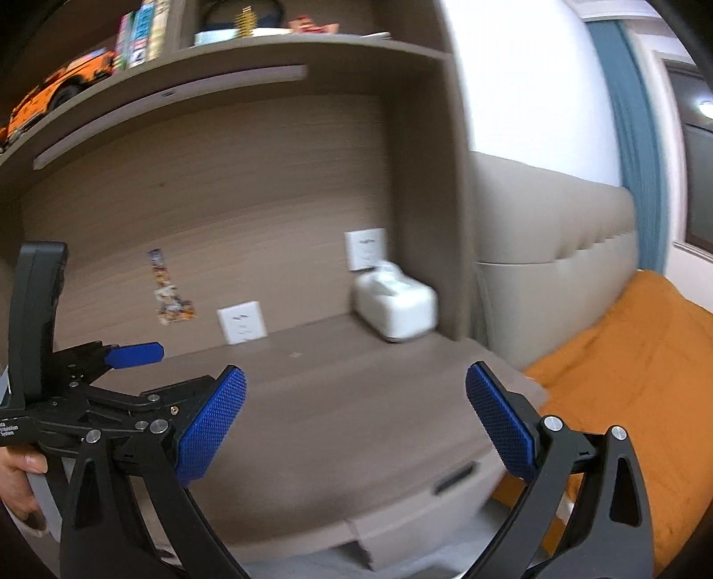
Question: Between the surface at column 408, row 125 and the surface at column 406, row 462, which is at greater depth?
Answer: The surface at column 408, row 125

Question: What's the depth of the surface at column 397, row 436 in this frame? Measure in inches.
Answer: 12.3 in

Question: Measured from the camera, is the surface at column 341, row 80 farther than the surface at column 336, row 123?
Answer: No

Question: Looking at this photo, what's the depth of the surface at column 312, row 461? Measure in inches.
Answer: 11.2 in

